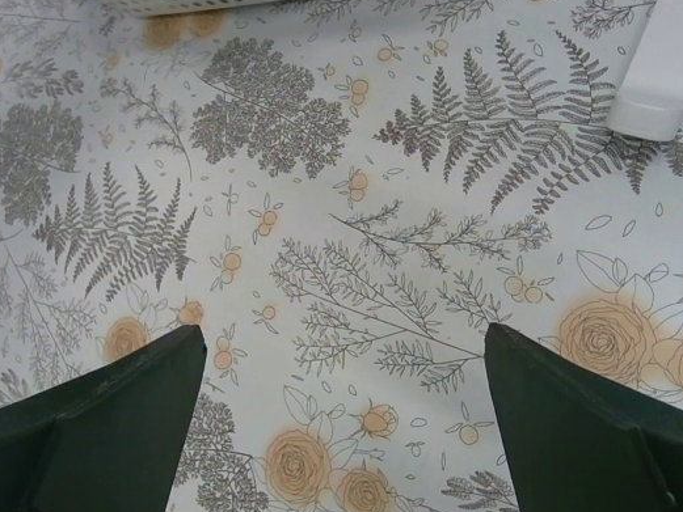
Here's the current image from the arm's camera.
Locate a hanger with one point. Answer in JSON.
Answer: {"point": null}
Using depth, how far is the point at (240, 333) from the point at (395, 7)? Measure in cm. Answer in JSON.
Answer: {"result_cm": 21.8}
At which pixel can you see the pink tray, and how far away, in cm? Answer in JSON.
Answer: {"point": null, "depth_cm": null}
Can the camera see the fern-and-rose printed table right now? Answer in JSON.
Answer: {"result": true}
